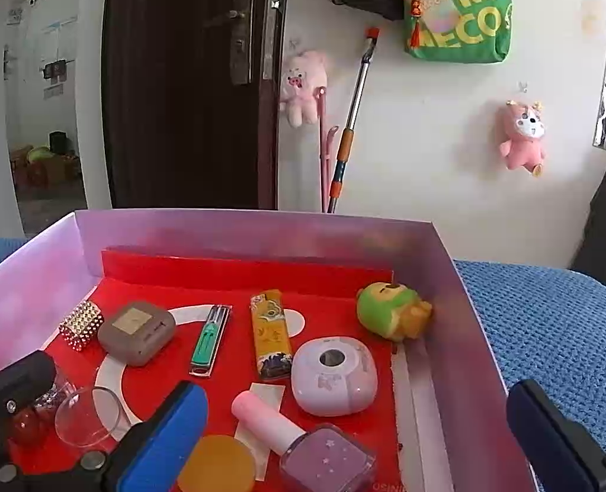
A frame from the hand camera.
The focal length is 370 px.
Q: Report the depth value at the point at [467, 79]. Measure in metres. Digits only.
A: 0.997
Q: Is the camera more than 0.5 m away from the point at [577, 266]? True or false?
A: True
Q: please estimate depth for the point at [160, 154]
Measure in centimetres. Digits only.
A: 105.4
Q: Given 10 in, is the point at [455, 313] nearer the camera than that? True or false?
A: True
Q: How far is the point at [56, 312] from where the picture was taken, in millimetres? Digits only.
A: 260
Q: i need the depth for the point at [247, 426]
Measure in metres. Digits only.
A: 0.166
